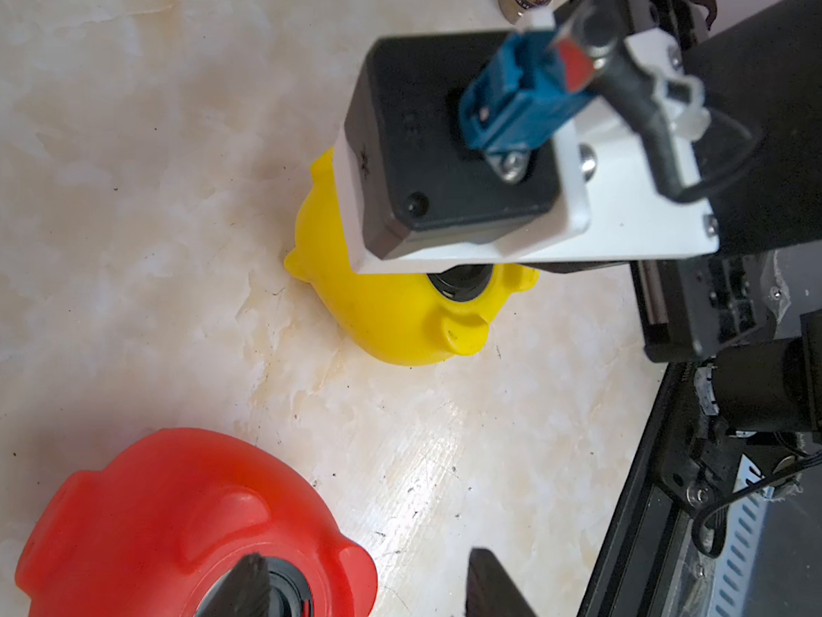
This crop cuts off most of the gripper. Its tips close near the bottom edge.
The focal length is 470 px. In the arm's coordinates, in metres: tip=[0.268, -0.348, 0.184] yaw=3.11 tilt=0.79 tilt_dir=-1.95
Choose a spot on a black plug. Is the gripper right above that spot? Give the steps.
Black plug: at (295, 610)
Where the gripper would land: (289, 527)
Offset right in the picture ≈ 0.005 m
Offset up in the picture ≈ -0.027 m
Picture right, in the arm's axes = (cos(yaw), sin(yaw)) = (cos(3.11), sin(3.11)) = (-1.000, 0.032)
Picture up, in the arm's axes = (-sin(yaw), cos(yaw)) = (-0.032, -1.000)
Move = offset right × picture right + offset up × picture up = 0.005 × (-1.000, 0.032) + (-0.027) × (-0.032, -1.000) = (-0.004, 0.027) m
Goal = tip + move = (0.268, -0.348) + (-0.004, 0.027) = (0.264, -0.321) m
Length of the move = √((-0.004)² + 0.027²) = 0.027 m
Lined up (within 0.02 m)? 0.027 ≥ 0.02, so no
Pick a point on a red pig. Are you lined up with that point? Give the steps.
Red pig: at (153, 567)
Where the gripper would land: (289, 527)
Offset right in the picture ≈ -0.043 m
Offset up in the picture ≈ -0.008 m
Picture right, in the arm's axes = (cos(yaw), sin(yaw)) = (cos(3.11), sin(3.11)) = (-1.000, 0.032)
Picture up, in the arm's axes = (-sin(yaw), cos(yaw)) = (-0.032, -1.000)
Move = offset right × picture right + offset up × picture up = -0.043 × (-1.000, 0.032) + (-0.008) × (-0.032, -1.000) = (0.043, 0.007) m
Goal = tip + move = (0.268, -0.348) + (0.043, 0.007) = (0.311, -0.341) m
Length of the move = √(0.043² + 0.007²) = 0.044 m
Lined up (within 0.02 m)? 0.044 ≥ 0.02, so no
